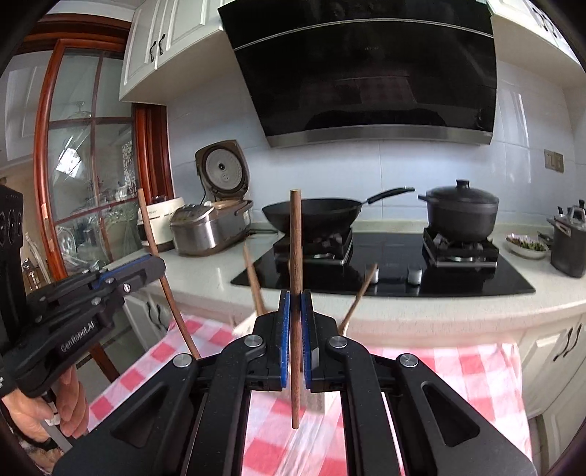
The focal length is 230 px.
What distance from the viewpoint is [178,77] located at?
774 millimetres

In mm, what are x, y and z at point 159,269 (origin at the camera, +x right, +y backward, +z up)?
(-106, -154, -21)

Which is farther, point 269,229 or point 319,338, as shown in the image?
point 269,229

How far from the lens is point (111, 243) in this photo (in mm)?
1008

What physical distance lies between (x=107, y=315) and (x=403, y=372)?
149mm

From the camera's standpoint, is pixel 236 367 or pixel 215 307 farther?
pixel 215 307

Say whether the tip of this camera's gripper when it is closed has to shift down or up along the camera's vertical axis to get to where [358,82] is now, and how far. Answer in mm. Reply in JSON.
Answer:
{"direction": "up", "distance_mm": 558}

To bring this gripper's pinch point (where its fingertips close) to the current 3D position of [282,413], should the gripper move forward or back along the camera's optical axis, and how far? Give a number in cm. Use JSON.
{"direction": "forward", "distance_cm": 16.6}

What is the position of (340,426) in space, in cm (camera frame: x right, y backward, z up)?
(7.1, -25.9, -28.5)

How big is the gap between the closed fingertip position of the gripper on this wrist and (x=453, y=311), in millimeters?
389

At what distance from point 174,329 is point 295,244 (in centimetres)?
57.2

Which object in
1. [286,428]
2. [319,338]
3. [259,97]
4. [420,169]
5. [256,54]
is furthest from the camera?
[420,169]

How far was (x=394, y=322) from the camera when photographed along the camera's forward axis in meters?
0.365

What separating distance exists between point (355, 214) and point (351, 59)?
506 millimetres

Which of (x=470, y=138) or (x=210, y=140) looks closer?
(x=470, y=138)

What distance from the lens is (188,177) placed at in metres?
1.178

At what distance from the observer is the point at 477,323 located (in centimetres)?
30.5

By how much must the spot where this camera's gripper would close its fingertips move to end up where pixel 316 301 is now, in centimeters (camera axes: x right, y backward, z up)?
(4.4, -32.7, -8.7)

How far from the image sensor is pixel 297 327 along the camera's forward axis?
12.2 centimetres

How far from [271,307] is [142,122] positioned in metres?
1.369

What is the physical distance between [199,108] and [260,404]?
130.4 centimetres

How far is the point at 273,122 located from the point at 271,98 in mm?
99

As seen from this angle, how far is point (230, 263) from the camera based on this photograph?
716mm

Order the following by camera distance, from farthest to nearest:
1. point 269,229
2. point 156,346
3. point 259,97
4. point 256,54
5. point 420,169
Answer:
point 269,229, point 420,169, point 259,97, point 256,54, point 156,346

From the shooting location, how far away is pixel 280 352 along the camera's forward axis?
0.078m

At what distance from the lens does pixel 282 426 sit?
0.890 ft

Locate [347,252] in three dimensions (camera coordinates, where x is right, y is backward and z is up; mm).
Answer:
(154, -647, -29)
